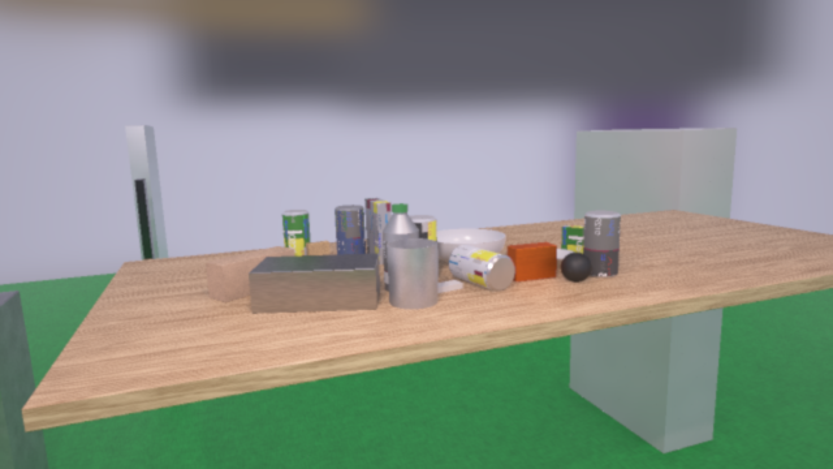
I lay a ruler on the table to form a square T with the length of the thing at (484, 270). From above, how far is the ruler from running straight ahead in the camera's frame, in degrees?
58
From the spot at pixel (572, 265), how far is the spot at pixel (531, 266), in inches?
3.0
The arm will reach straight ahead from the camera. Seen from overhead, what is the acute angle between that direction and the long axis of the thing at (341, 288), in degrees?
89
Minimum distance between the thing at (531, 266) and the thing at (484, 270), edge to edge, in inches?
1.1
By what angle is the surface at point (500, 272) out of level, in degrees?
90
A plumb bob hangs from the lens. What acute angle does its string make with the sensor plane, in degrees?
11
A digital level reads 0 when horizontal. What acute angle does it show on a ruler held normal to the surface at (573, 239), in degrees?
0
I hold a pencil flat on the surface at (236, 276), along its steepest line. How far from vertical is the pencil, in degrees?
0
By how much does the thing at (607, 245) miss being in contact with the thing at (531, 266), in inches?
2.3
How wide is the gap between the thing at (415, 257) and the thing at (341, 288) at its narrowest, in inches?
0.7
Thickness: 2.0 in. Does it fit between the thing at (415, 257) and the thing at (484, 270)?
yes
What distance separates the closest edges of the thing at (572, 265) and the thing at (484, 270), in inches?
3.7
